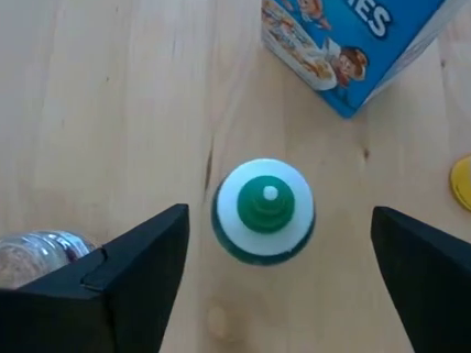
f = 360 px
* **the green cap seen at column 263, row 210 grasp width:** 15 mm
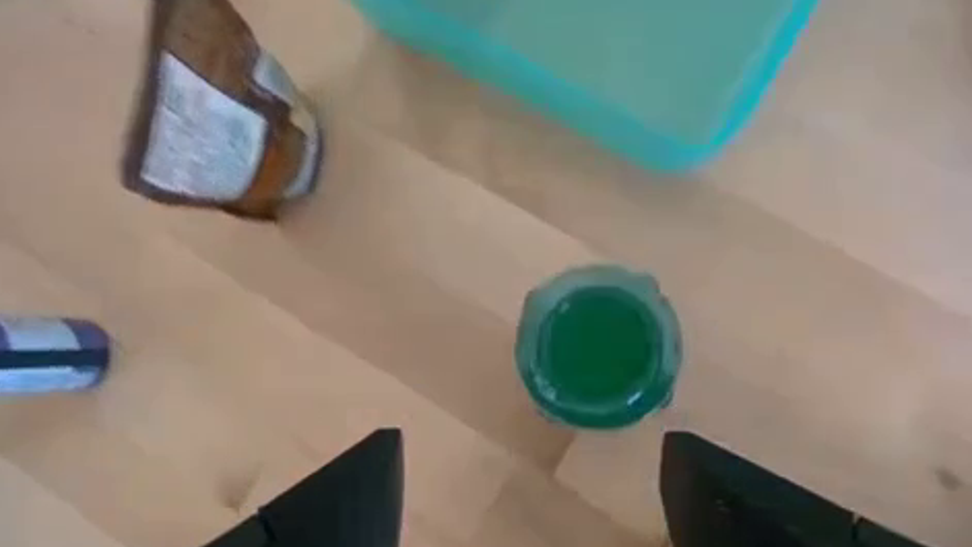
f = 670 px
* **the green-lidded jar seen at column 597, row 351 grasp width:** 44 mm
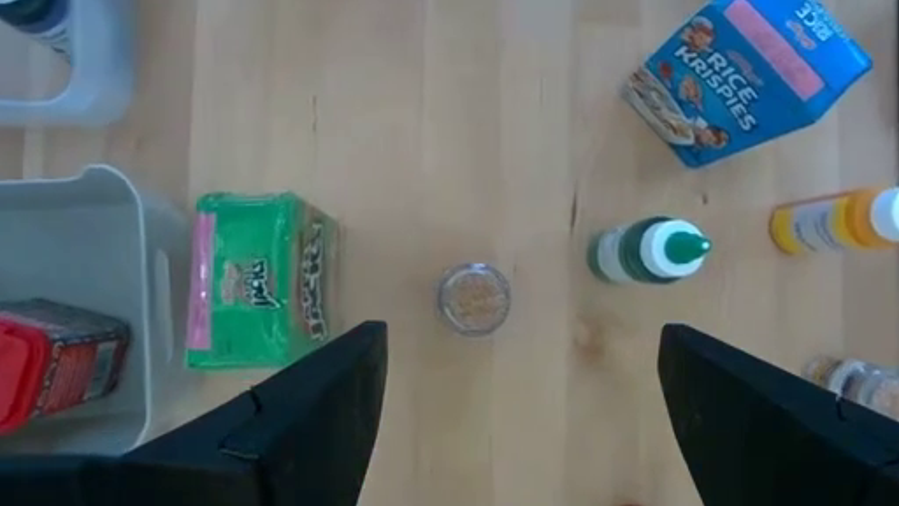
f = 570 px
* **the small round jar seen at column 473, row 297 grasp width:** 38 mm
